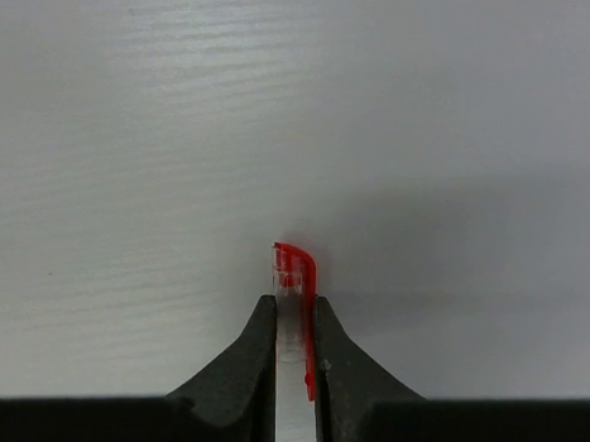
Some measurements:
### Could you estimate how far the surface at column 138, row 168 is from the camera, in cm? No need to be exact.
15 cm

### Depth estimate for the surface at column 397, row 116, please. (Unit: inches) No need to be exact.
6 in

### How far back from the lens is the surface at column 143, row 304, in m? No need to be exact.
0.15 m

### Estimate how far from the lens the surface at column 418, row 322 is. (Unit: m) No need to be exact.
0.15 m

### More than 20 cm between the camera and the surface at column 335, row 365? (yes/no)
no

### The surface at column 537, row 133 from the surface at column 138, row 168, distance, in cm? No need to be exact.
12 cm

